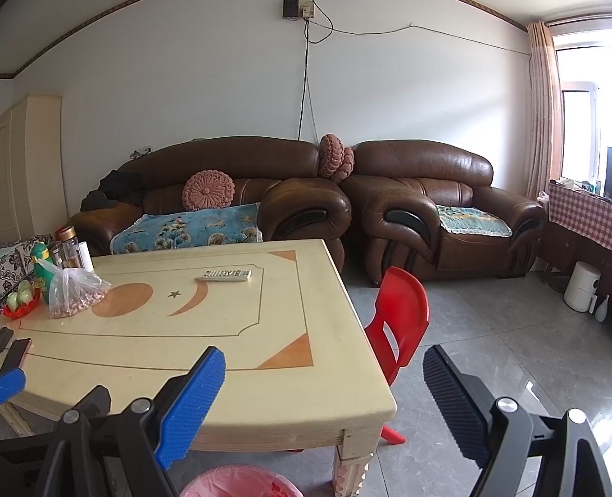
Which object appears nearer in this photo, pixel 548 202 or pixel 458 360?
pixel 458 360

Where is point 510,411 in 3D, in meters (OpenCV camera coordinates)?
(0.070, 0.055, 0.063)

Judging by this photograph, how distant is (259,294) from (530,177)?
9.939 ft

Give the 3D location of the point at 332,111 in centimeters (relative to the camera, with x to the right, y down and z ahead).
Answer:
(19.8, -113.9, 208.7)

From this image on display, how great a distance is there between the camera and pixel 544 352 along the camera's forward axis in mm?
937

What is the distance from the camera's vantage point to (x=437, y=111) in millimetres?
2107

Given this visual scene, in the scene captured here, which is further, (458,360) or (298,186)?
(298,186)

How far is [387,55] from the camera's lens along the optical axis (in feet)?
6.33

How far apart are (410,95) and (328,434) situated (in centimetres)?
252.9

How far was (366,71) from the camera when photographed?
6.499ft

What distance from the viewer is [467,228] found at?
58.99 inches

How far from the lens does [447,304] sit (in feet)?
4.74

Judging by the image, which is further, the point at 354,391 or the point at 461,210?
the point at 461,210

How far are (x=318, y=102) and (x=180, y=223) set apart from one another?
4.711ft

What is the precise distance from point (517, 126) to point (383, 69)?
1.61m

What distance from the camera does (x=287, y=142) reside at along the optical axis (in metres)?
2.00

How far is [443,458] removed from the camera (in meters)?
0.59

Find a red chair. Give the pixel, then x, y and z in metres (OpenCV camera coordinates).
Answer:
[398,322], at (0.251, 0.199, 0.706)
